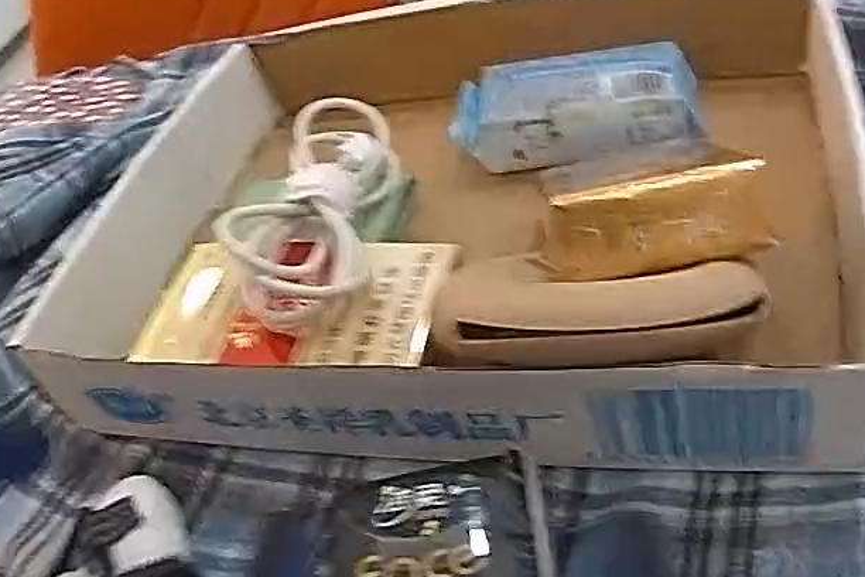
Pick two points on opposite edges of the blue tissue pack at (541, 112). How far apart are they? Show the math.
True size ≈ 8.6 cm
Edge pixels: (450, 126), (696, 90)
Apparent size = √((696 − 450)² + (126 − 90)²) = 249 px
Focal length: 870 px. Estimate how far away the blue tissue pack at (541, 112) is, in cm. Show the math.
Depth = focal length × true size / apparent size = 870 × 8.6 / 249 = 30.0 cm
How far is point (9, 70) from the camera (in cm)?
295.3
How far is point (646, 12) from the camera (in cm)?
30.3
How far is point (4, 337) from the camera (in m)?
0.299
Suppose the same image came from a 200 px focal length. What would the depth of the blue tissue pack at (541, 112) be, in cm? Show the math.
Depth = focal length × true size / apparent size = 200 × 8.6 / 249 = 6.9 cm
